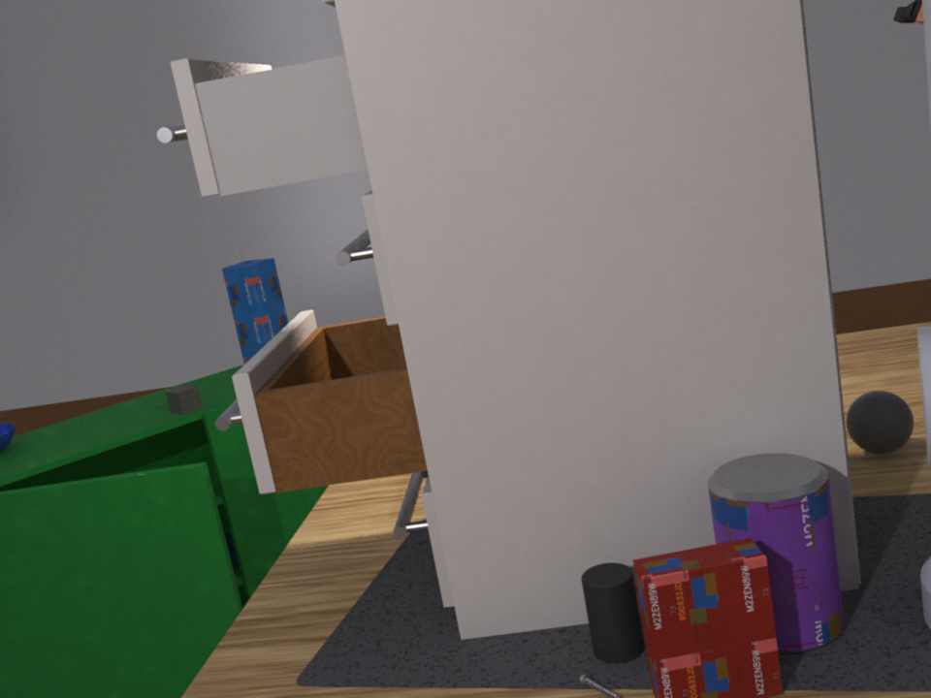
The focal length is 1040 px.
Q: Which one is less deep in the scene, the box at pixel (709, 622) or the ball at pixel (880, 422)?
A: the box
Q: Which one is less deep in the scene, the bolt at pixel (597, 686) or the spot at (88, 468)?
A: the bolt at pixel (597, 686)
Q: Which one is less deep in the scene, the cylinder at pixel (613, 613) or the spot at (859, 488)?
A: the cylinder at pixel (613, 613)
Q: Can you tell if the spot at (244, 396) is more than 40cm away from the camera?
A: yep
Q: Which is further into the scene, the spot at (839, 469) or the spot at (105, 453)?
A: the spot at (105, 453)
Q: Is it more than 100cm from the camera to the spot at (316, 156)?
A: nope
Q: Let me know the depth of the spot at (815, 266). (in cm)
A: 67cm
